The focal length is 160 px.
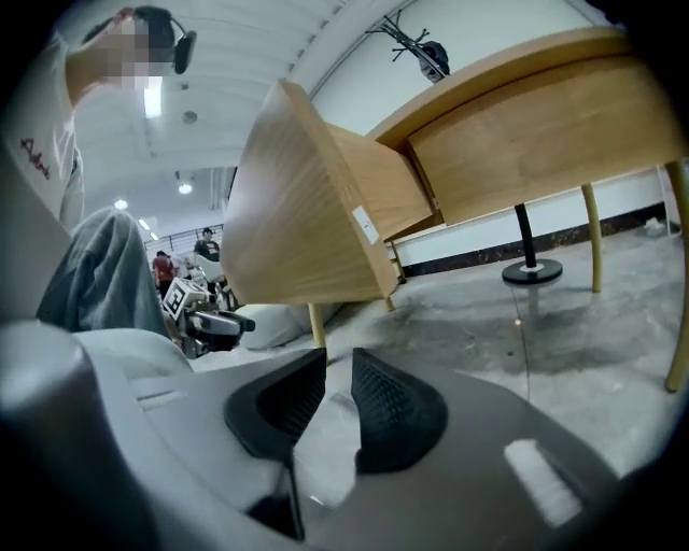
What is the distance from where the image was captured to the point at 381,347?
1.610ft

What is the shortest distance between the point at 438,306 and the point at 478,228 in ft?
2.141

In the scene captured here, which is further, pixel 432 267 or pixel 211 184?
pixel 211 184

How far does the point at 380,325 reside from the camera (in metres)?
0.642

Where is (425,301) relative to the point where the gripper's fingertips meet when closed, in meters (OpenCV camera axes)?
(0.386, 0.103, 0.572)

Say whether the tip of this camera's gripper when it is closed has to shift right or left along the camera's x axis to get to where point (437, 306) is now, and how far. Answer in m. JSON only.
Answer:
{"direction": "right", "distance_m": 0.392}

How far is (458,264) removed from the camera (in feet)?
3.203

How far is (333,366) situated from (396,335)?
0.784ft

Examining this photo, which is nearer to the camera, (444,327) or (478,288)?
(444,327)

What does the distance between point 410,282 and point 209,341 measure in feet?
3.555

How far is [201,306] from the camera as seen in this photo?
258 mm

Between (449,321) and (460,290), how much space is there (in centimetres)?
25.3

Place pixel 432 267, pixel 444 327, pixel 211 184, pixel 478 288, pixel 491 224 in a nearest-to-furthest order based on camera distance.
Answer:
pixel 444 327 < pixel 478 288 < pixel 491 224 < pixel 432 267 < pixel 211 184

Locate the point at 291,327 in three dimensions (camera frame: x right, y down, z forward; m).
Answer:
(-0.235, 0.283, 0.721)

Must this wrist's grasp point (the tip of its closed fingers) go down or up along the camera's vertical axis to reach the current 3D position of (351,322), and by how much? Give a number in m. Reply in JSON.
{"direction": "down", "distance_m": 0.220}

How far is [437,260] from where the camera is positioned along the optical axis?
1.075 m

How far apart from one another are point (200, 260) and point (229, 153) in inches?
92.38

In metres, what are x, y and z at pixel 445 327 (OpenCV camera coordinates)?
(0.325, 0.190, 0.445)

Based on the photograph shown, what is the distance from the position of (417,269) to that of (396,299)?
1.580ft

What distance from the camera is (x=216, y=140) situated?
1.838 metres

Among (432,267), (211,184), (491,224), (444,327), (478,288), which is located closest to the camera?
(444,327)

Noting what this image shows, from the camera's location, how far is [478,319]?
39.8 centimetres

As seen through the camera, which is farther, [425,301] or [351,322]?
[351,322]

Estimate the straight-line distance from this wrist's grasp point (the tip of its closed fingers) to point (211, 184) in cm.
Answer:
770.6

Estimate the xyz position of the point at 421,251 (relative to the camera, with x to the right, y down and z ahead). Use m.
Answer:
(0.598, -0.120, 1.144)

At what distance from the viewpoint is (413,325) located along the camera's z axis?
0.538 meters

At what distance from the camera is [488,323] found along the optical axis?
36.1 centimetres
